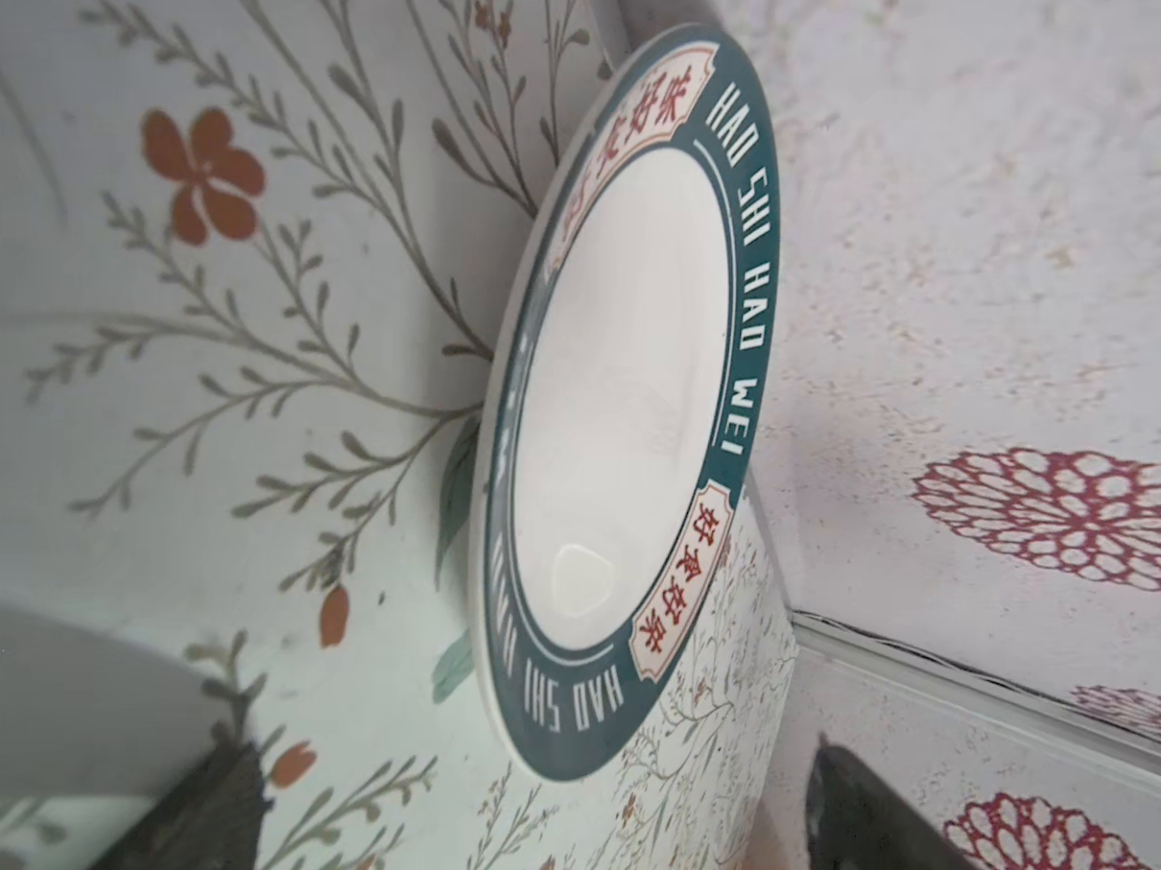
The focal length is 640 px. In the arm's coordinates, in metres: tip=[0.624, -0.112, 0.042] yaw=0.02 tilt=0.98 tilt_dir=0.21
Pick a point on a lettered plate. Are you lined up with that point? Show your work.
Lettered plate: at (632, 353)
Spot straight below the gripper: (348, 683)
Offset right in the image ≈ 0.105 m
Offset up in the image ≈ 0.036 m
Image right, in the arm's axes = (cos(yaw), sin(yaw)) = (cos(0.02), sin(0.02)) = (1.000, 0.020)
Image up, in the arm's axes = (-sin(yaw), cos(yaw)) = (-0.020, 1.000)
Move = offset right · image right + offset up · image up = 0.105 · (1.000, 0.020) + 0.036 · (-0.020, 1.000) = (0.104, 0.038) m
New position = tip + move = (0.624, -0.112) + (0.104, 0.038) = (0.728, -0.074) m
Length of the move = √(0.104² + 0.038²) = 0.111 m
Lined up (within 0.02 m)? 0.111 ≥ 0.02, so no
